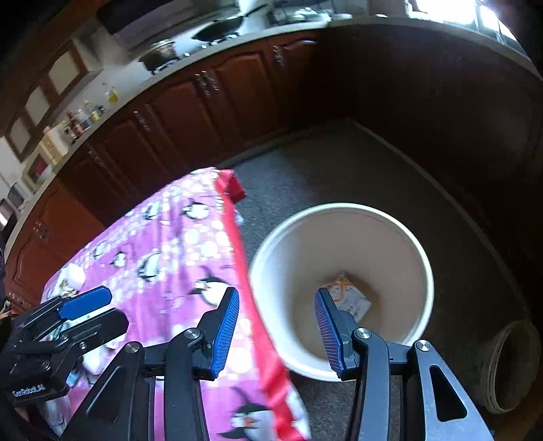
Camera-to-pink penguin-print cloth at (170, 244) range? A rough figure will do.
~28 centimetres
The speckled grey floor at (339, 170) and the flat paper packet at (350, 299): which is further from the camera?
the speckled grey floor
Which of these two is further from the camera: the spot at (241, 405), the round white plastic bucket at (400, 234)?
the round white plastic bucket at (400, 234)
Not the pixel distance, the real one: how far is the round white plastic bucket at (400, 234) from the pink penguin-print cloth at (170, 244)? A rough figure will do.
~35 centimetres
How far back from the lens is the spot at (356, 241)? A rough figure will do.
~38 centimetres
